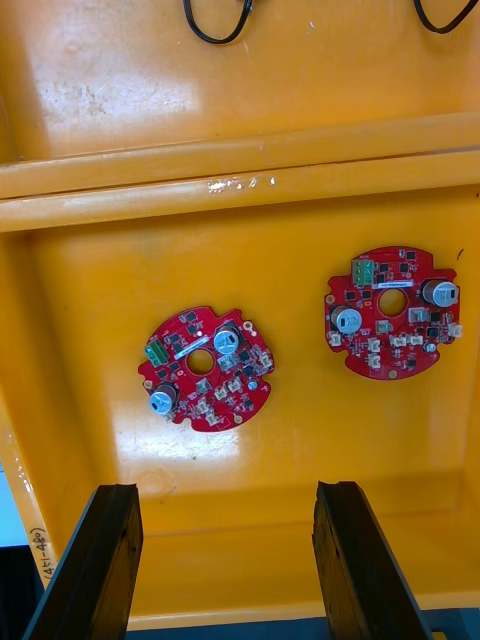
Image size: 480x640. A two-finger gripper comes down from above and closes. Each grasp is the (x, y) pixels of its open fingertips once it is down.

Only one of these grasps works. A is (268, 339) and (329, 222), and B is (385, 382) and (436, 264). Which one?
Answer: B

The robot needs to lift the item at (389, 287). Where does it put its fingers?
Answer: [[387, 381], [430, 264]]

